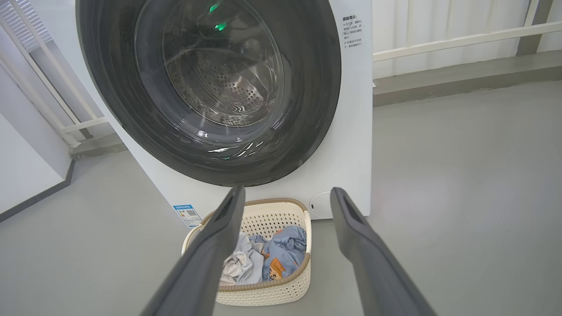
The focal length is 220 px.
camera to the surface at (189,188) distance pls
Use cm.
58.3 cm
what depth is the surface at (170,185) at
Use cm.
58.7 cm
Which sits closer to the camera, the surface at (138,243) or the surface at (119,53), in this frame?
The surface at (119,53)
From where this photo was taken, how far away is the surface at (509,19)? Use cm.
93.2 cm
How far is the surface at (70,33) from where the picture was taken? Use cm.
38.3 cm
